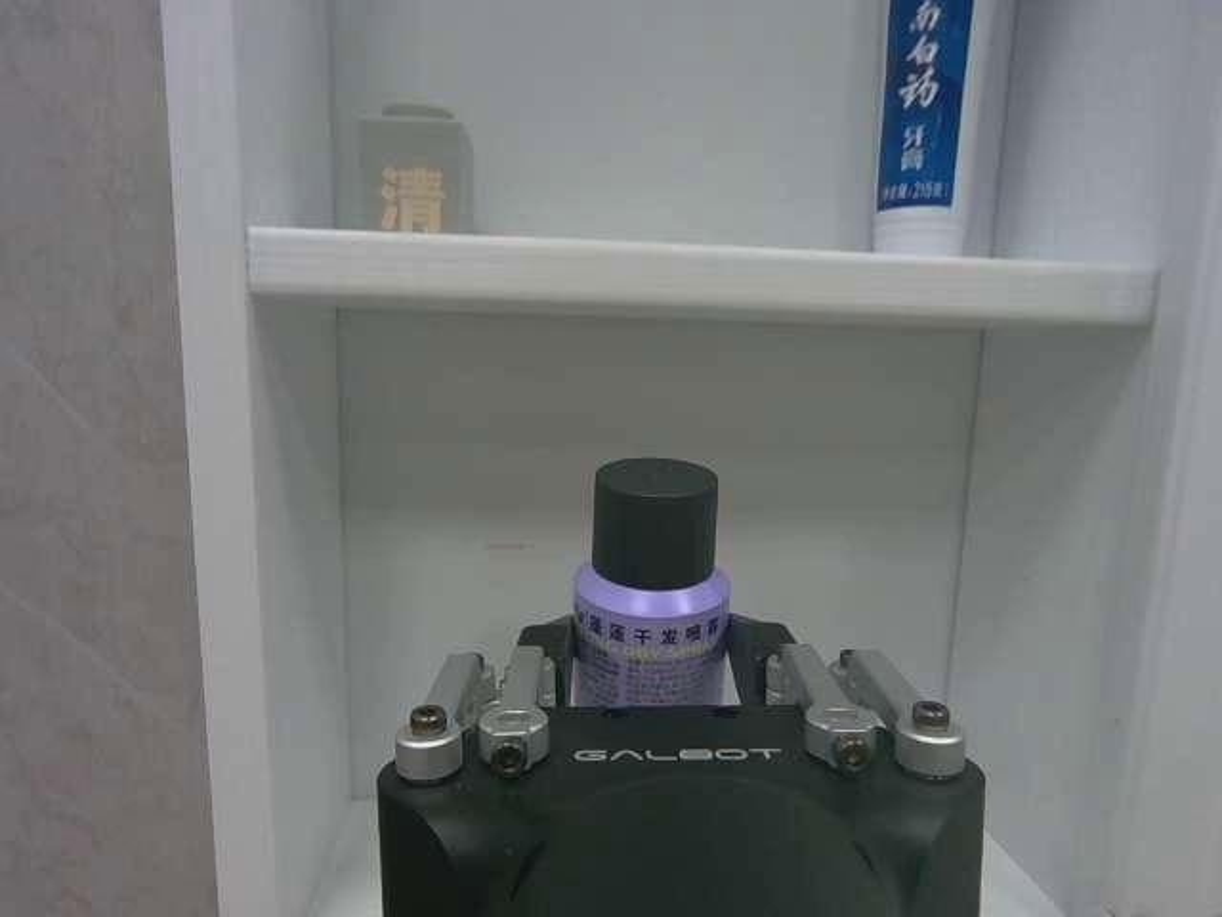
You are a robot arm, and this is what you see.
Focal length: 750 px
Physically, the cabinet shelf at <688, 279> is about 0.247 m in length.
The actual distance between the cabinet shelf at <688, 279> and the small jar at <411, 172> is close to 0.092 m.
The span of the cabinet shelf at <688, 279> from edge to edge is 0.019 m.
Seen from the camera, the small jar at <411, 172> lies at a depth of 0.224 m.
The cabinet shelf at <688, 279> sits 0.201 m from the camera.
